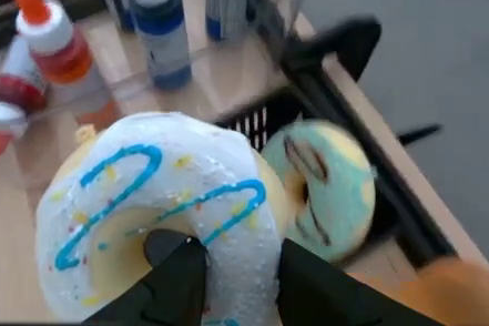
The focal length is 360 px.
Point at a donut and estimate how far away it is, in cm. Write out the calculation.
Position in the image: (314, 155)
Opposite edges: (305, 121), (344, 254)
Apparent span = sqrt((344 - 305)^2 + (254 - 121)^2) = 139 px
True span: about 7.6 cm
Distance = focal length * true span / apparent span = 360 * 7.6 / 139 = 19.7 cm
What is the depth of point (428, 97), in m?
1.283
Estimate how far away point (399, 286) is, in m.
0.173
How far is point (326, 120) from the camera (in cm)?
25.5
